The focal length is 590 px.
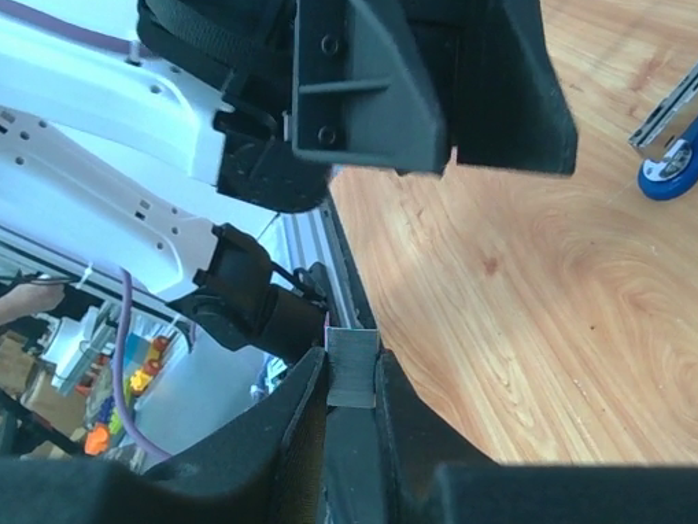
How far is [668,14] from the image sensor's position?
410 millimetres

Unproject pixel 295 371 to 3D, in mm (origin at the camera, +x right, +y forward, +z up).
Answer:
(-11, 126, -23)

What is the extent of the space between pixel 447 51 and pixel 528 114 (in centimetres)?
6.0

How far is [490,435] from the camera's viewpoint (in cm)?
35.6

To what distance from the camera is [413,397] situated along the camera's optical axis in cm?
10.8

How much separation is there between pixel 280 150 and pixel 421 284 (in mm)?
214

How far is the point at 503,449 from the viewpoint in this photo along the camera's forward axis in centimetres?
34.4

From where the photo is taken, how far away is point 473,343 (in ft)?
1.340

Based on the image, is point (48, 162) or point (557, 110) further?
point (48, 162)

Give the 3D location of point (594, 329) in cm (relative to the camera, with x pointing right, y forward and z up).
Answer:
(14.2, 33.3, -3.9)

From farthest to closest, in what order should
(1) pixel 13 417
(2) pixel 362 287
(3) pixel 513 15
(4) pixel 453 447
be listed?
(1) pixel 13 417
(2) pixel 362 287
(3) pixel 513 15
(4) pixel 453 447

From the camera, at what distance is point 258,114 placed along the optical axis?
1.031ft

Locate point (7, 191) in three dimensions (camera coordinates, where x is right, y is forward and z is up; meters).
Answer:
(-0.231, 0.411, 0.048)

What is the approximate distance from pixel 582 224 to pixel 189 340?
2.179ft

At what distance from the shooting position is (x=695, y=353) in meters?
0.279

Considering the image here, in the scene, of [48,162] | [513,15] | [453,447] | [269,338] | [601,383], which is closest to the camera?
[453,447]

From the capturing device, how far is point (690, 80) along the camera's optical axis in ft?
1.061

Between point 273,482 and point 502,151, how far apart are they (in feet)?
0.471

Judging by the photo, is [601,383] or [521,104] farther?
[601,383]

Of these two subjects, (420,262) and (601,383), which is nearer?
(601,383)

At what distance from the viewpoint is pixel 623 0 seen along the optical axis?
456 millimetres

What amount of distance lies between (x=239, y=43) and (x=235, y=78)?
0.93 inches

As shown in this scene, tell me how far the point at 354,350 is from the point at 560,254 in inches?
11.07
